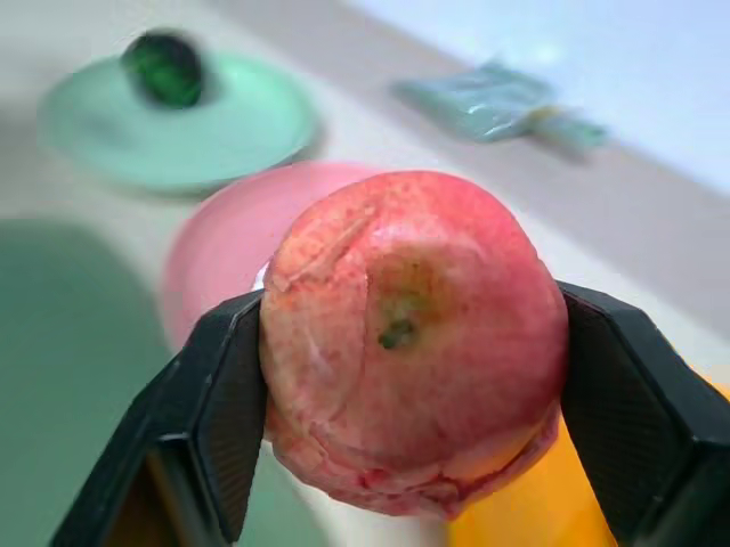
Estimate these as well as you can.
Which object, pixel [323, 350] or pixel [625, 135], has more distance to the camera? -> pixel [625, 135]
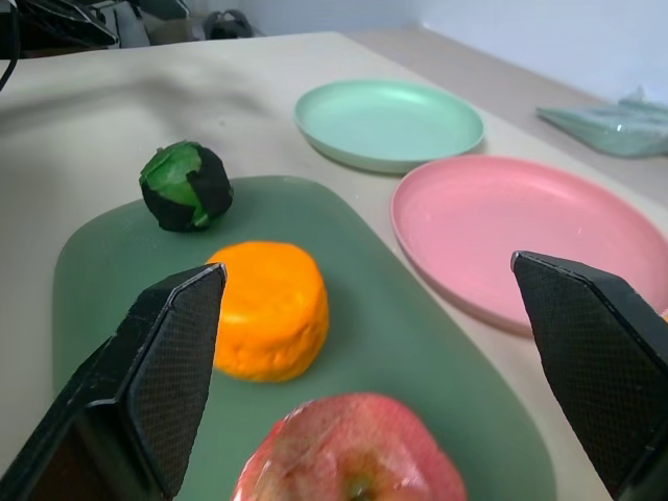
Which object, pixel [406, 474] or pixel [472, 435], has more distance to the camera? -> pixel [472, 435]
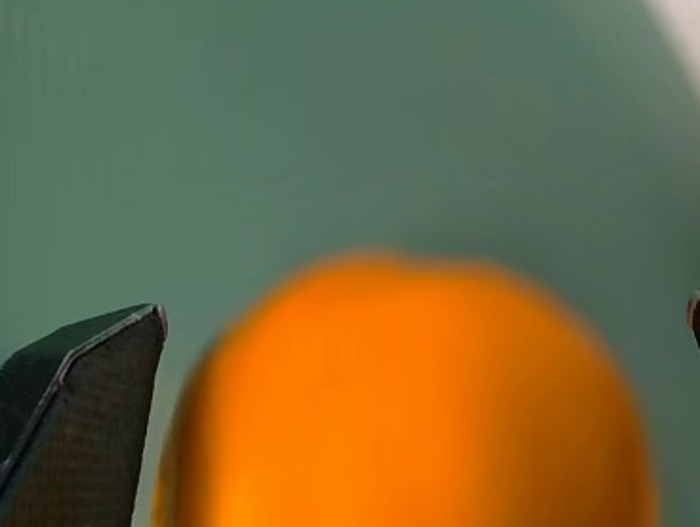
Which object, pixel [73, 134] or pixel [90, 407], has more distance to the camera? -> pixel [73, 134]
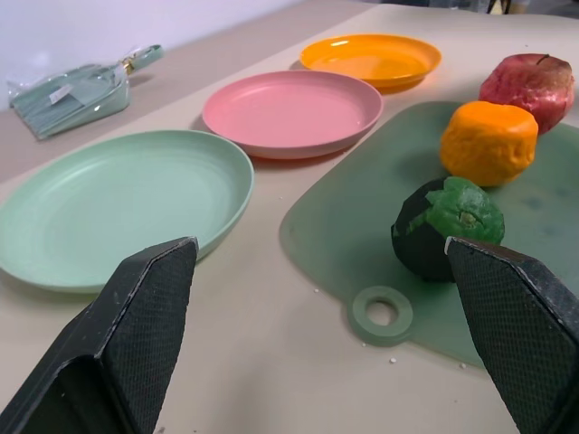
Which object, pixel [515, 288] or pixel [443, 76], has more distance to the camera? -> pixel [443, 76]
